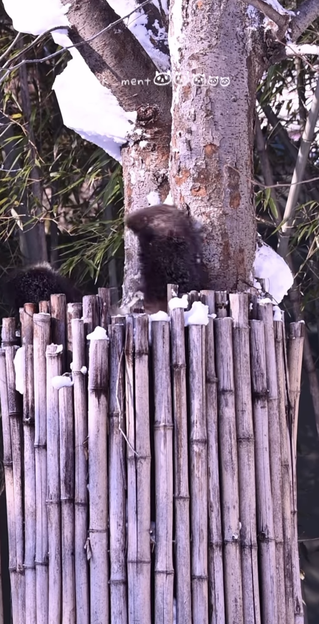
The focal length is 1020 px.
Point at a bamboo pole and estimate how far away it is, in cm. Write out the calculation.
Location: (274, 450)
Edge pixels: (267, 305), (282, 619)
Size in the image = sqrt((282 - 267)**2 + (619 - 305)**2) = 314 px
Actual size ~ 134.5 cm
Distance = focal length * actual size / size in the image = 1020 * 134.5 / 314 = 436.9 cm
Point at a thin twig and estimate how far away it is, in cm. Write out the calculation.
Location: (120, 408)
Edge pixels: (123, 348), (125, 488)
Size in the image = sqrt((125 - 123)**2 + (488 - 348)**2) = 140 px
Actual size ~ 57.0 cm
Distance = focal length * actual size / size in the image = 1020 * 57.0 / 140 = 415.3 cm
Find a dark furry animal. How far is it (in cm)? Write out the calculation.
Location: (167, 252)
Edge pixels: (159, 206), (166, 307)
Size in the image = sqrt((166 - 159)**2 + (307 - 206)**2) = 101 px
Actual size ~ 44.7 cm
Distance = focal length * actual size / size in the image = 1020 * 44.7 / 101 = 451.4 cm
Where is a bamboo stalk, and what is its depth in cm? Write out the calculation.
Location: (295, 372)
Edge pixels: (295, 455), (296, 322)
Size in the image = sqrt((296 - 295)**2 + (455 - 322)**2) = 133 px
Actual size ~ 60.6 cm
Distance = focal length * actual size / size in the image = 1020 * 60.6 / 133 = 464.8 cm
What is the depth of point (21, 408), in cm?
450.9
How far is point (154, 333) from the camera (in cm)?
418.2
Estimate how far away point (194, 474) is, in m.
4.150
